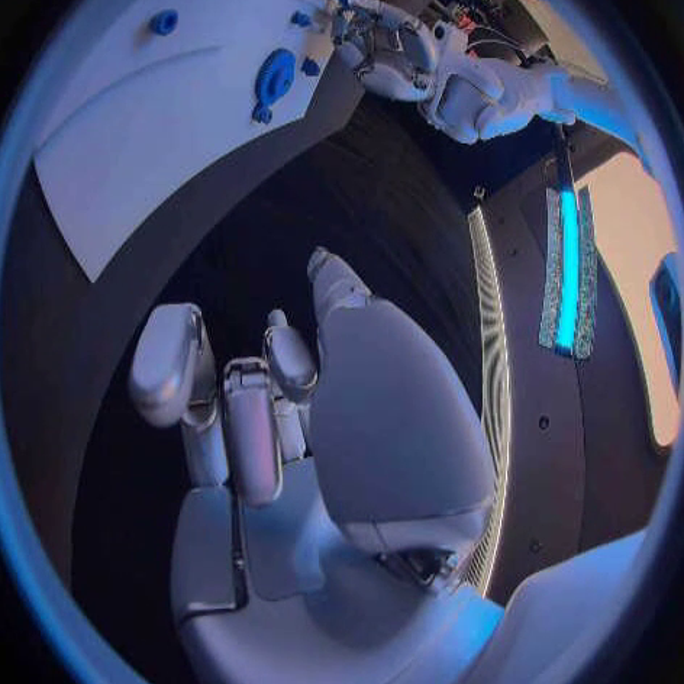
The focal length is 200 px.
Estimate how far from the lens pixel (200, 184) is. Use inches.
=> 6.7
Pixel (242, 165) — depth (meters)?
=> 0.234
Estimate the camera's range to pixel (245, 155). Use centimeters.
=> 22.1
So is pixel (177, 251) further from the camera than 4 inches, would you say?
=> Yes
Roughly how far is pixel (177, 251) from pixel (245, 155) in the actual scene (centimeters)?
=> 15.1
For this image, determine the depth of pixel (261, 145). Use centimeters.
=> 24.1
